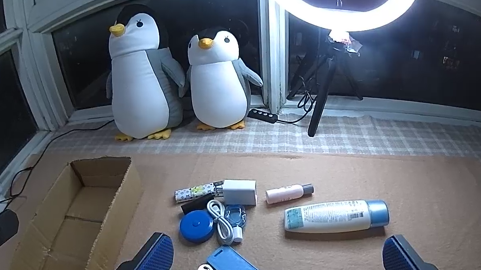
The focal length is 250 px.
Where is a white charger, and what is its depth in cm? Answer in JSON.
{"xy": [239, 192], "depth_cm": 35.0}
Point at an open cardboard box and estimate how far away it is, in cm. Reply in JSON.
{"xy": [74, 222], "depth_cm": 32.0}
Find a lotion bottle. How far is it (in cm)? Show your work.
Position in the image: (336, 216)
Edges: (335, 201), (337, 233)
Apparent size = √((337 − 335)² + (233 − 201)²) = 32 px
Real size ≈ 4.4 cm
Distance = focal length × real size ÷ apparent size = 250 × 4.4 ÷ 32 = 34.4 cm
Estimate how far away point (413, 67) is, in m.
0.533
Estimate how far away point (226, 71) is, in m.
0.452
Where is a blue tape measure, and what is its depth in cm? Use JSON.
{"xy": [195, 226], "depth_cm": 32.3}
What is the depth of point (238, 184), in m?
0.354
